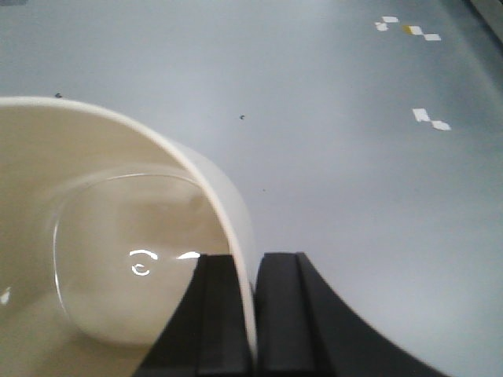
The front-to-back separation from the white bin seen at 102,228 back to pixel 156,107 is 98 cm.
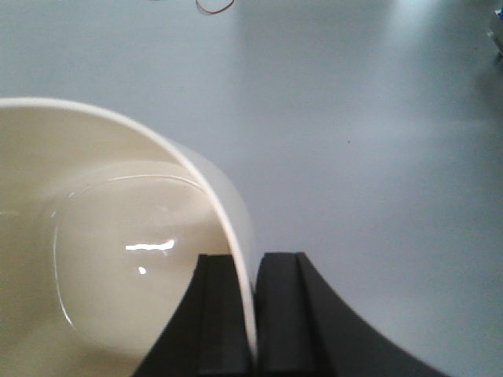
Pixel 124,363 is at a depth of 16 cm.
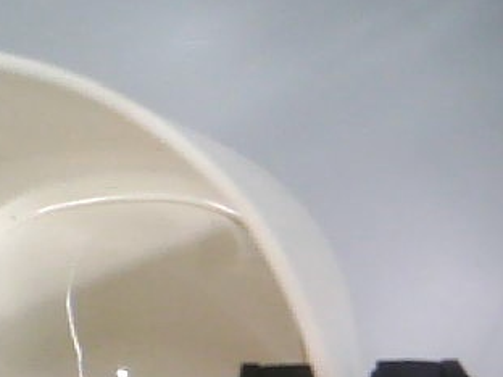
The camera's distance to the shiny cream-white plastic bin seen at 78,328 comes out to 23 cm.
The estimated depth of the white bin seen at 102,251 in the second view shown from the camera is 17 cm.
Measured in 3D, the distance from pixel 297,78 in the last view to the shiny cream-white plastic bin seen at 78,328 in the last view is 136 cm.
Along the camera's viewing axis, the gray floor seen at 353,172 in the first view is 132 cm out.
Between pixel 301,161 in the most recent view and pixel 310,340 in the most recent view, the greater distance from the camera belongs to pixel 301,161 in the most recent view.
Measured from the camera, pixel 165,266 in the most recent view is 22 cm away.
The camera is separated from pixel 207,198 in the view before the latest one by 17 cm.
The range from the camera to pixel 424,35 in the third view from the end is 181 cm.
